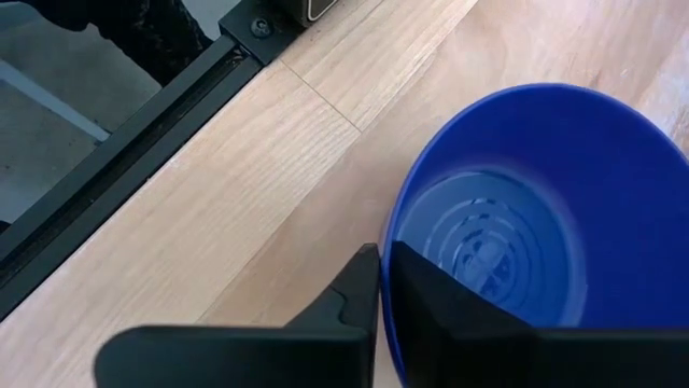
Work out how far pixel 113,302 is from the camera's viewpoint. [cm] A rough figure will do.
The depth is 11 cm.
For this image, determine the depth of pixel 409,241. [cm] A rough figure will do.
The depth is 13 cm.
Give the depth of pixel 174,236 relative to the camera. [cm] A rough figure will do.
Close to 11 cm.
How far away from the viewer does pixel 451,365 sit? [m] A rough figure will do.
Its depth is about 0.05 m.
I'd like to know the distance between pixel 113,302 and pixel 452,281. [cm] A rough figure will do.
Straight line: 10 cm.
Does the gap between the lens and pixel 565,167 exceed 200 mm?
no
